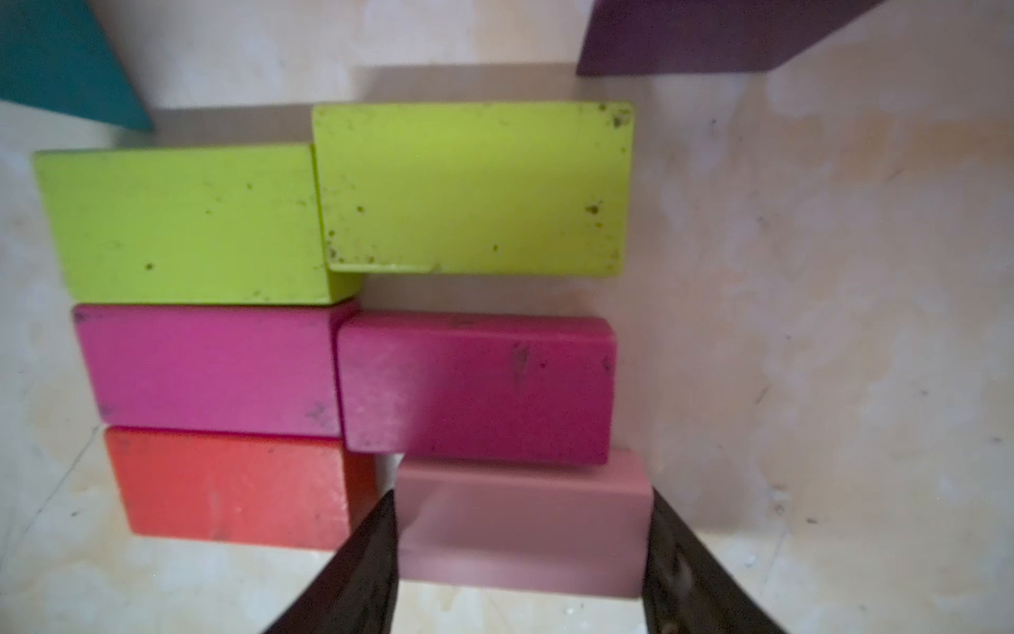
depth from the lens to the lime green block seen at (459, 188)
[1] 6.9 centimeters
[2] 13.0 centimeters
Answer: [1]
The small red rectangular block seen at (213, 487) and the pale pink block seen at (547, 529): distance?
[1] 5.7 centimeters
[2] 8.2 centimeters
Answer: [2]
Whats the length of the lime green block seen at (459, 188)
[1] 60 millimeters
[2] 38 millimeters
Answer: [1]
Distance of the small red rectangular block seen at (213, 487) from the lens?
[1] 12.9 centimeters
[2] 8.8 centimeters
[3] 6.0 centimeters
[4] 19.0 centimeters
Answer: [2]
